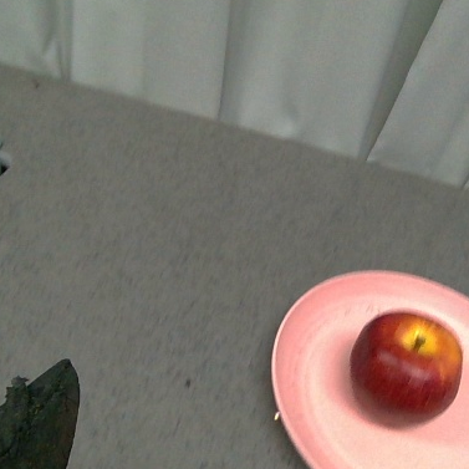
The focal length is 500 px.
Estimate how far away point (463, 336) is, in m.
0.435
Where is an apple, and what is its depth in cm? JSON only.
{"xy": [404, 361], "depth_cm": 32.5}
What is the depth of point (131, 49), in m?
0.617
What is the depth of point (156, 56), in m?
0.613
